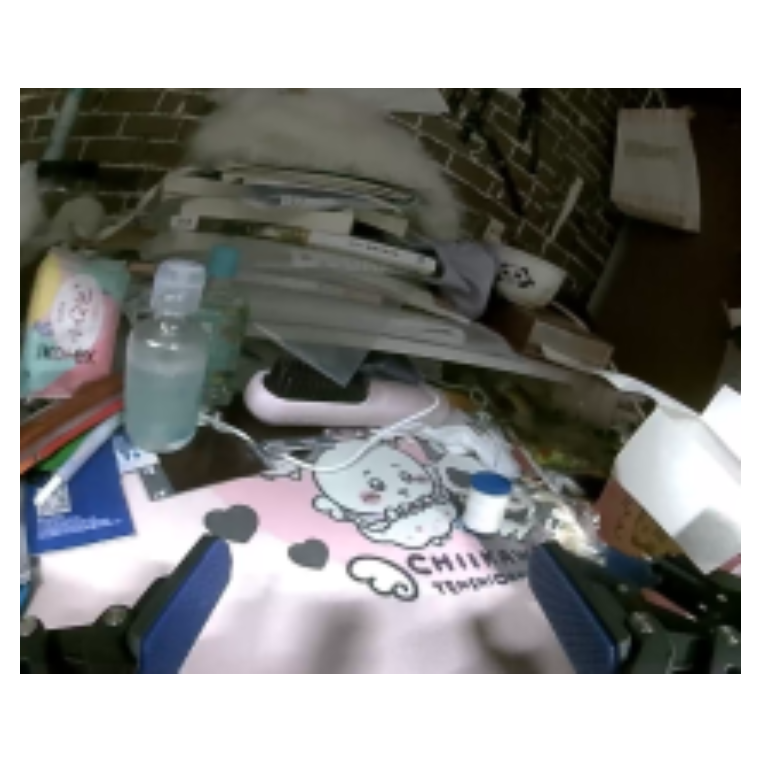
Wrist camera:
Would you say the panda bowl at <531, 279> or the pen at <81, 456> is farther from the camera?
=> the panda bowl
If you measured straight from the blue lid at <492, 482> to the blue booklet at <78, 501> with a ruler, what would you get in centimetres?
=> 25.3 centimetres
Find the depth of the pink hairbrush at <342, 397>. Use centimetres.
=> 27.2 centimetres
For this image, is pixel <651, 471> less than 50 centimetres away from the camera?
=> yep
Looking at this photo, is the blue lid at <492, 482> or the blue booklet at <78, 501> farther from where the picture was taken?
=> the blue lid
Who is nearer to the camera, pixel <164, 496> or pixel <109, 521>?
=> pixel <109, 521>
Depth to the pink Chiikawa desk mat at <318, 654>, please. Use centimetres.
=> 11.7 centimetres
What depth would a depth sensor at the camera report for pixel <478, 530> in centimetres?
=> 22.8 centimetres
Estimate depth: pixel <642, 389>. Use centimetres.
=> 26.1 centimetres
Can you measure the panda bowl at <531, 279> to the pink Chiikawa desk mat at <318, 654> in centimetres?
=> 42.0 centimetres
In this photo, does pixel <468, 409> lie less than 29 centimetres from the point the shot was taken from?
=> nope
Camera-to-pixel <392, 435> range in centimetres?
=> 30.8 centimetres
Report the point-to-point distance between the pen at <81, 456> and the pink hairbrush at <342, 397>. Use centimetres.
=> 18.5 centimetres
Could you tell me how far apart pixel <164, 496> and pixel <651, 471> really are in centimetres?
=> 31.9 centimetres
